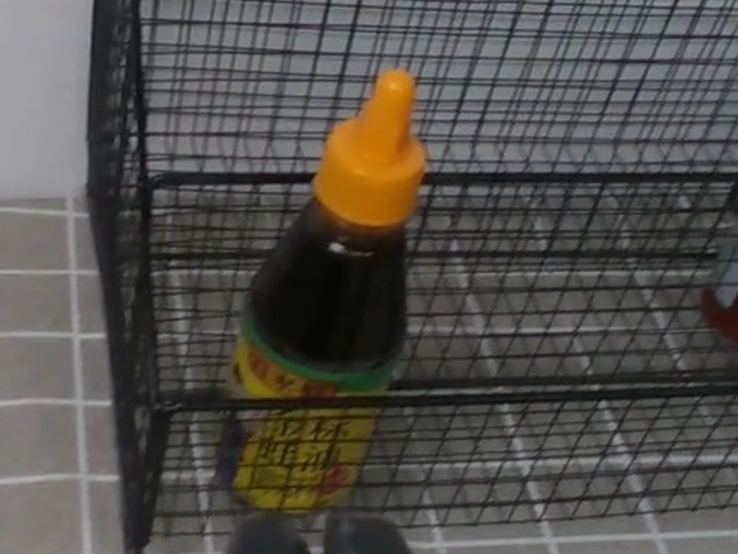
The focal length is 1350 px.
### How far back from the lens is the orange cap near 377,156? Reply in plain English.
The camera is 40.0 cm from the orange cap near 377,156.

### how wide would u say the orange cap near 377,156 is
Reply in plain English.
I'd put it at 2.9 cm.

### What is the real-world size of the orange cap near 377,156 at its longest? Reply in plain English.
Somewhere around 4.9 cm.

